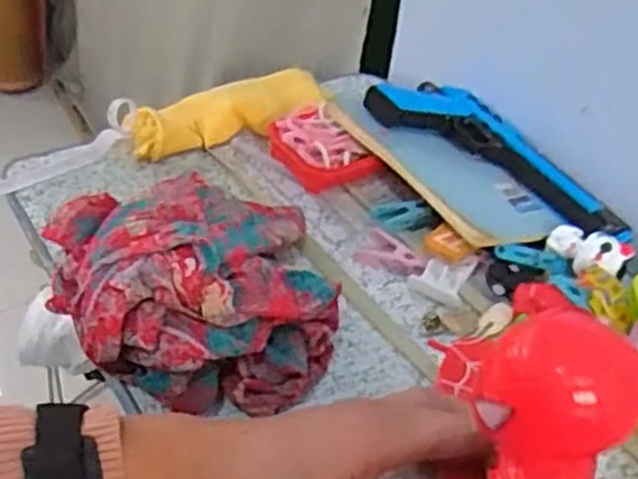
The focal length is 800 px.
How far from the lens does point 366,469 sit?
0.379 m

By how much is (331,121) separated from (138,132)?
16.5cm

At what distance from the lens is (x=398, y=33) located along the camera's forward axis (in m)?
0.807

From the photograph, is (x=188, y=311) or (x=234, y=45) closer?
(x=188, y=311)

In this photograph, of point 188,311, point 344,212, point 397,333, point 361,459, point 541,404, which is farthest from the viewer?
point 344,212

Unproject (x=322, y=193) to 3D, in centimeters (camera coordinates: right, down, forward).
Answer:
(0.1, -3.7, 67.1)

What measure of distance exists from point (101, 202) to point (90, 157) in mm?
158

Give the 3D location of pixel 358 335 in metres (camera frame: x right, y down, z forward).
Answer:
(0.026, 0.068, 0.565)

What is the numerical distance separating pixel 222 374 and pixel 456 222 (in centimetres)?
22.3

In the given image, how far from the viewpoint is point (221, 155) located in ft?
2.267

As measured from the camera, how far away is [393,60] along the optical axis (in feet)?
2.664

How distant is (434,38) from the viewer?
805 millimetres

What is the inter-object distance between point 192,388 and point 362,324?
14.8 centimetres

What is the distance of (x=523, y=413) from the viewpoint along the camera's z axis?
30.0cm

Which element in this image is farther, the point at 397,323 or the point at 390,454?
the point at 397,323

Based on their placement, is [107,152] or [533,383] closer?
[533,383]

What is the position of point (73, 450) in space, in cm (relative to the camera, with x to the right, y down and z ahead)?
(-11.4, 9.9, 35.7)

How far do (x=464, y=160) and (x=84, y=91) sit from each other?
3.674 feet

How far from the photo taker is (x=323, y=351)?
0.524 metres

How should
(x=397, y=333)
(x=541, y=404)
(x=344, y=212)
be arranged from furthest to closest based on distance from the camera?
(x=344, y=212)
(x=397, y=333)
(x=541, y=404)

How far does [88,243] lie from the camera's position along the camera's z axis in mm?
501

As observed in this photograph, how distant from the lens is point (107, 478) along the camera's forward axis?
356 millimetres

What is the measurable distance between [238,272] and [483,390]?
0.222 m
